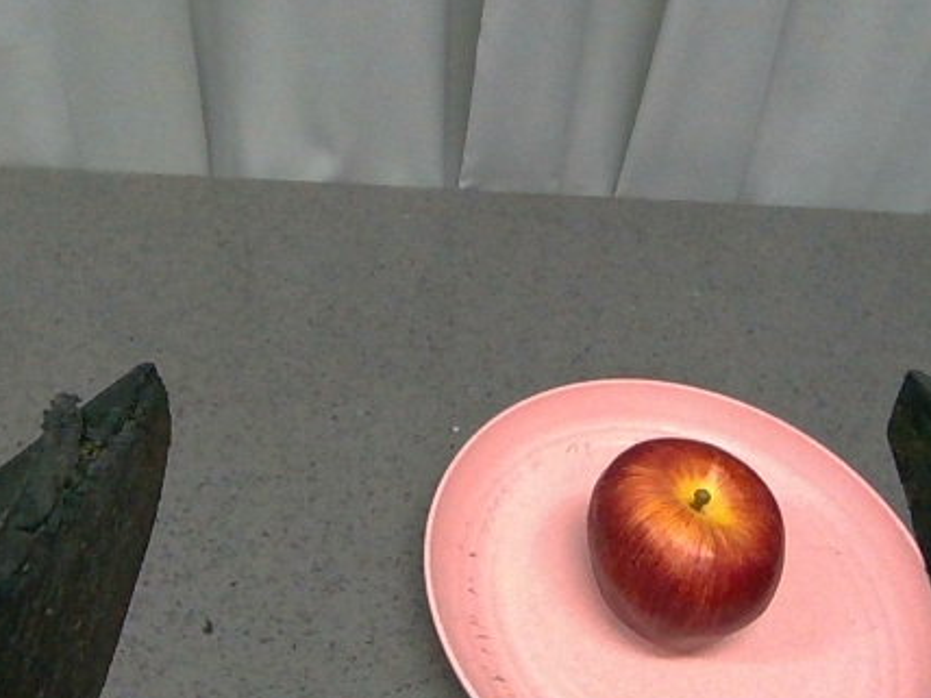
The width across the apple works out to 77 mm.
Given the desk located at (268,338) and the apple, the farther one from the lens is the desk.
